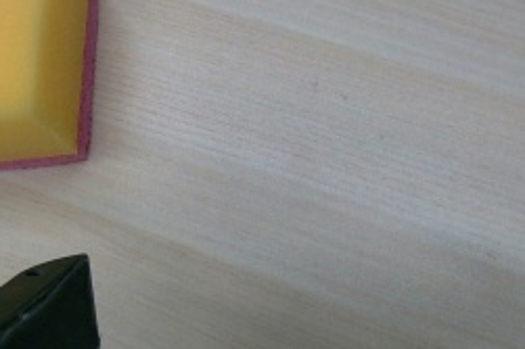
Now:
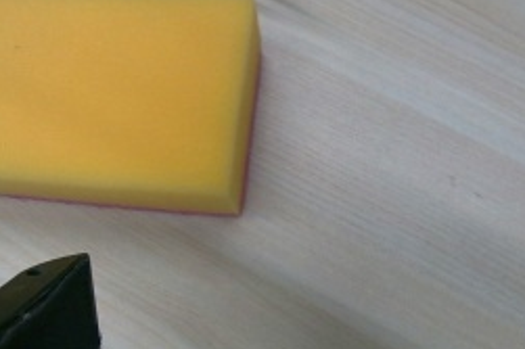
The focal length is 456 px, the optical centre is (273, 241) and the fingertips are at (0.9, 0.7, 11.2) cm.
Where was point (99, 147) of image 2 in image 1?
out of view
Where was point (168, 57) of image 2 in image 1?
out of view
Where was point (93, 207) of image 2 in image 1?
out of view
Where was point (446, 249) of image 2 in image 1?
[316, 158]
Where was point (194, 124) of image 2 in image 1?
out of view
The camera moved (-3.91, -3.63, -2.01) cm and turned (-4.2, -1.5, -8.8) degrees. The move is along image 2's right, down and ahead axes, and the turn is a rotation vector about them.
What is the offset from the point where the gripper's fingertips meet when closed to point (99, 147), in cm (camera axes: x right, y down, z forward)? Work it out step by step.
Match in image 1: out of view, so can't triangulate
Depth ≈ 13.8 cm
Right of the camera = (x − centre x) × depth / focal length = (99 − 273) × 13.8 / 456 = -5.3 cm
Down from the camera = (y − centre y) × depth / focal length = (147 − 241) × 13.8 / 456 = -2.8 cm
Offset = (right, down, depth) − fingertips = (-5.3, -2.8, 13.8) − (0.9, 0.7, 11.2) = (-6.2, -3.5, 2.6) cm
Between the fingers? no
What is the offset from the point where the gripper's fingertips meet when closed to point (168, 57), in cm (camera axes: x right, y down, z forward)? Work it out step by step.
Match in image 1: out of view, so can't triangulate
Depth ≈ 14.1 cm
Right of the camera = (x − centre x) × depth / focal length = (168 − 273) × 14.1 / 456 = -3.2 cm
Down from the camera = (y − centre y) × depth / focal length = (57 − 241) × 14.1 / 456 = -5.7 cm
Offset = (right, down, depth) − fingertips = (-3.2, -5.7, 14.1) − (0.9, 0.7, 11.2) = (-4.1, -6.4, 2.9) cm
Between the fingers? no
